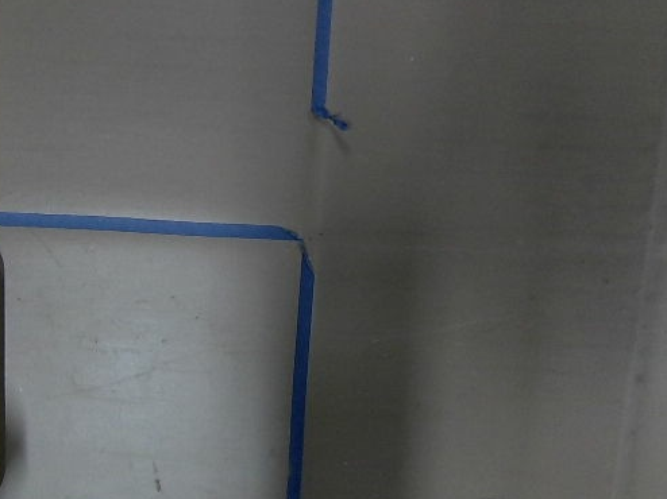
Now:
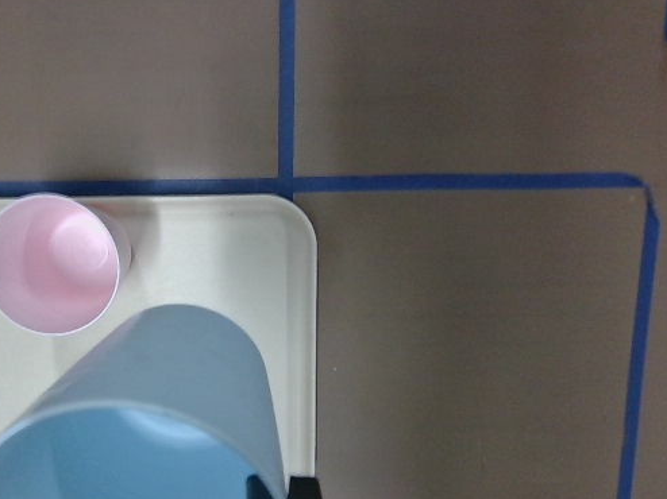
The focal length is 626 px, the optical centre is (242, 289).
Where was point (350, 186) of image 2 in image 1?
[33, 223]
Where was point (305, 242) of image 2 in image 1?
out of view
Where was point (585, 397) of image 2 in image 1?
[251, 428]
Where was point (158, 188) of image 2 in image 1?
out of view
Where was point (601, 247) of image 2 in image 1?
[261, 292]
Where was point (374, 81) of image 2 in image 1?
[54, 130]
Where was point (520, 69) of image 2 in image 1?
[184, 127]
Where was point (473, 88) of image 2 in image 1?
[142, 141]
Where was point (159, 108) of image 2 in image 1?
out of view
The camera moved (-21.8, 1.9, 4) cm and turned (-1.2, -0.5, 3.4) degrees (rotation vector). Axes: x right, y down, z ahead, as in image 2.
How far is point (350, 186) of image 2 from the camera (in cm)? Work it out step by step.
Same point in image 1: (33, 223)
Lens distortion: small
With the camera's turn undone = (33, 223) rotated by (1.2, 0.5, -3.4) degrees = (35, 222)
Parallax in x = 35 - 350 = -315 px
Pixels from centre = 35 - 242 = -207 px
Depth = (focal length * move right - pixels from centre * move ahead) / parallax = (626 * (-21.8) - (-207) * 4) / (-315) = (-13646.8 - (-828)) / (-315) = -12818.8 / (-315) = 40.7 cm
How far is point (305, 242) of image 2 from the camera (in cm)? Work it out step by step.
Same point in image 1: out of view, so can't triangulate
Depth: about 40.9 cm
